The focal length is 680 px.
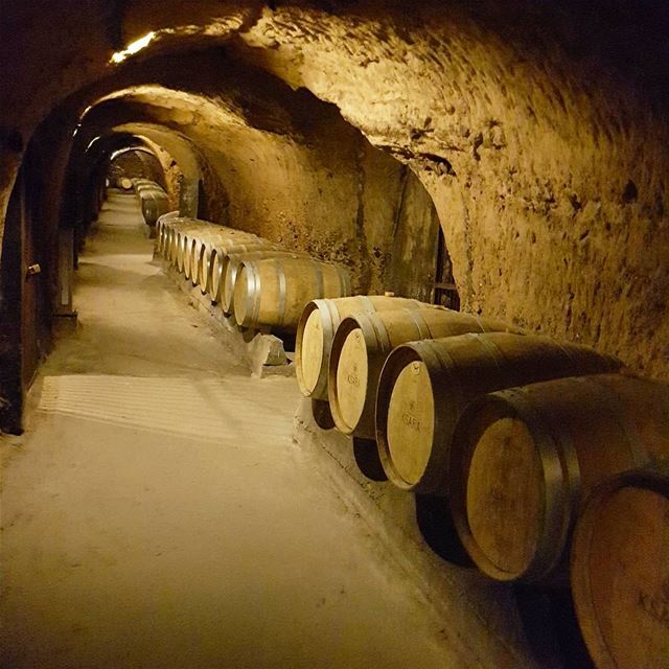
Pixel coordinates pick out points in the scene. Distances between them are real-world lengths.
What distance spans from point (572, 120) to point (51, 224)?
4975 millimetres

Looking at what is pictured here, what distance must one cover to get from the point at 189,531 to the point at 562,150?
108 inches

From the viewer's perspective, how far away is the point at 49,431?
186 inches

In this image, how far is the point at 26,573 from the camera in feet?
9.92

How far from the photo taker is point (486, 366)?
9.32ft

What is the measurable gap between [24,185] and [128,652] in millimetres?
3580

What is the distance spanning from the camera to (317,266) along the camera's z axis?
6.29 m

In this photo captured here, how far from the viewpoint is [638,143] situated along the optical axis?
2.97 metres

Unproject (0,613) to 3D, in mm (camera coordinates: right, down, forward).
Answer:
(-1329, 1109, 2723)

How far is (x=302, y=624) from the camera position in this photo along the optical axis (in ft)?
9.20

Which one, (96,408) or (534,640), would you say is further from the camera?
(96,408)

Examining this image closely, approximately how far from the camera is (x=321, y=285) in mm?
6145

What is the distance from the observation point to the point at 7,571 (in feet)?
9.93

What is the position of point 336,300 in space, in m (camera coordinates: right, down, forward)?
(0.01, -0.21, 4.28)

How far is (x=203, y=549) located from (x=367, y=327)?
135cm

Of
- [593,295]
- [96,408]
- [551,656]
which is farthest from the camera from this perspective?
[96,408]

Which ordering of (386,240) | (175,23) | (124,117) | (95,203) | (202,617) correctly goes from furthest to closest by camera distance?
(95,203)
(124,117)
(386,240)
(175,23)
(202,617)

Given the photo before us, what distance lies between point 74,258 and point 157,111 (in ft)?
10.3

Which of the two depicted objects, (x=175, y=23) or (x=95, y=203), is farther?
(x=95, y=203)

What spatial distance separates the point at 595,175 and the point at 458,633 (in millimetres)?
2214

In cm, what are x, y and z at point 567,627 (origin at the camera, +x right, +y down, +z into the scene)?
(76, 96, 224)

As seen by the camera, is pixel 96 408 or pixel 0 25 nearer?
pixel 0 25

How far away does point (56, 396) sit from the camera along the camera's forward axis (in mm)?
5461
